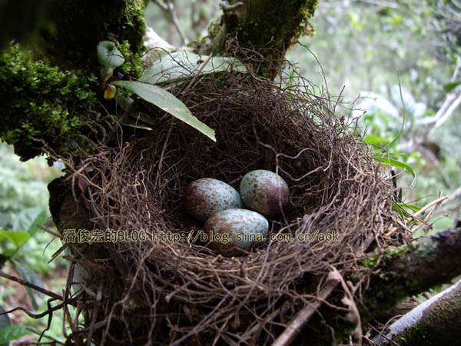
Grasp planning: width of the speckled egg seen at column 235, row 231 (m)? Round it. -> 0.02 m
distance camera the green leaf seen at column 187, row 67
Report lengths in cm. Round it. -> 24 cm
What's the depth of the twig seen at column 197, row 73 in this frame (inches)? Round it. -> 9 in
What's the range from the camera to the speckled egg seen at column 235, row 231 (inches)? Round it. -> 9 in
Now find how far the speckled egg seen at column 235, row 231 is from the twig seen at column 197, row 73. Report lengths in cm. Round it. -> 8 cm
